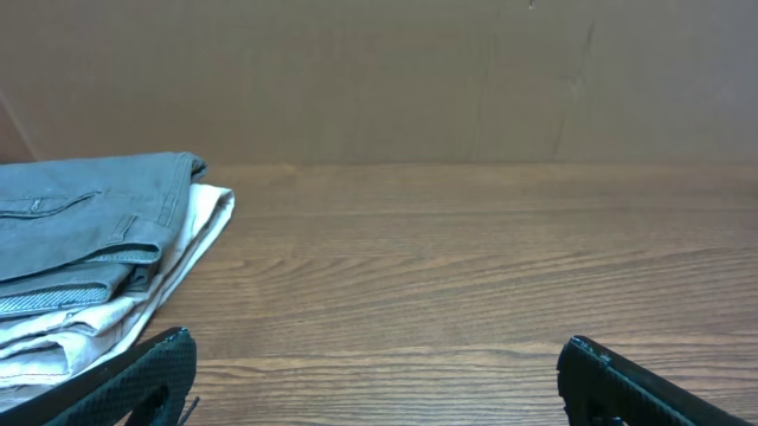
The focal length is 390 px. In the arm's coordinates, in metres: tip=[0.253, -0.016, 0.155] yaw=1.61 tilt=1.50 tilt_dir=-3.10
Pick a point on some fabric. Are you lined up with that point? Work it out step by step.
Fabric: pixel (92, 211)
Spot straight below the gripper: below the picture
Offset right in the picture ≈ -0.238 m
Offset up in the picture ≈ 0.210 m
Picture right, in the arm's axes = (cos(yaw), sin(yaw)) = (cos(1.61), sin(1.61)) = (-0.039, 0.999)
Picture up, in the arm's axes = (-sin(yaw), cos(yaw)) = (-0.999, -0.039)
Move = offset right · picture right + offset up · picture up = -0.238 · (-0.039, 0.999) + 0.210 · (-0.999, -0.039) = (-0.201, -0.246) m
New position = tip + move = (0.253, -0.016) + (-0.201, -0.246) = (0.052, -0.262) m
Distance to move = √((-0.201)² + (-0.246)²) = 0.318 m
Lined up (within 0.02 m)? 0.318 ≥ 0.02, so no
